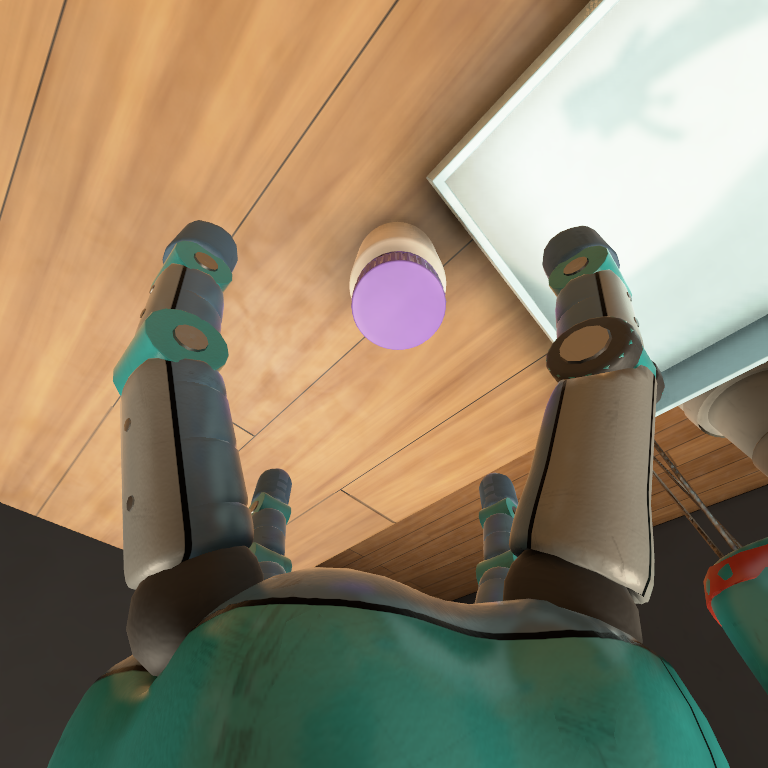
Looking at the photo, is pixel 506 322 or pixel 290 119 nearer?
pixel 290 119

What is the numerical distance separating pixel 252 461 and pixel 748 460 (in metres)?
2.105

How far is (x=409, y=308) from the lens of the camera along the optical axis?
7.84 inches

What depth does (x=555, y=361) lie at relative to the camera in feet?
0.206

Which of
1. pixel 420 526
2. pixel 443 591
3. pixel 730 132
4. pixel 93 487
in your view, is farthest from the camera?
pixel 443 591

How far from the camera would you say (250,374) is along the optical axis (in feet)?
1.147

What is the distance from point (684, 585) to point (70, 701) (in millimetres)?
2524

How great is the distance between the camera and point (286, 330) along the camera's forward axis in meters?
0.319

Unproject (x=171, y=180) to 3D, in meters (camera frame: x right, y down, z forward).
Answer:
(-0.162, -0.155, 0.249)

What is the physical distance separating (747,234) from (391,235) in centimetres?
28.5

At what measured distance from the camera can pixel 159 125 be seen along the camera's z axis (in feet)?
0.755

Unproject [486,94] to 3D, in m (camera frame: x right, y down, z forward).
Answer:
(0.068, -0.193, 0.218)

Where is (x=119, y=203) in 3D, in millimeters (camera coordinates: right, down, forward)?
(-209, -143, 259)

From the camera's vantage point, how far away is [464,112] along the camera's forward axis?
8.79 inches

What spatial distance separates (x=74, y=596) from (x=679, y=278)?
1.956 meters

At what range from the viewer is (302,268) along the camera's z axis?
28.5cm

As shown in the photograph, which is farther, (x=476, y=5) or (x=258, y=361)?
(x=258, y=361)

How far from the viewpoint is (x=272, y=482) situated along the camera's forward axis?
0.475 ft

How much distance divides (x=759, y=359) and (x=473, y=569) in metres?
2.174

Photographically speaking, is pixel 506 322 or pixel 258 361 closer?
pixel 506 322

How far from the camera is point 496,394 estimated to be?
359 mm

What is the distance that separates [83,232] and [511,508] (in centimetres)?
37.5

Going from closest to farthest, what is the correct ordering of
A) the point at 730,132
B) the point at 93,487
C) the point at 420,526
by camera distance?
1. the point at 730,132
2. the point at 93,487
3. the point at 420,526
